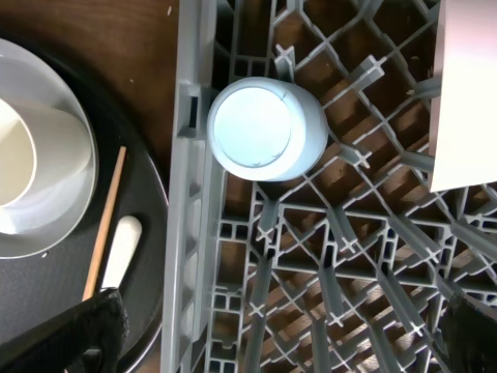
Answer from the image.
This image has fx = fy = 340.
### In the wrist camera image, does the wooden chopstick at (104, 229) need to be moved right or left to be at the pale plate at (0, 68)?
left

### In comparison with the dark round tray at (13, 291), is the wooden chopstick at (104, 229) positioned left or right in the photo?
right

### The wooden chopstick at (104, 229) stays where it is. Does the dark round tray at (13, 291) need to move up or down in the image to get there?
up

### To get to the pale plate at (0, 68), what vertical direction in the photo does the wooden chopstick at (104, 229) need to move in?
up

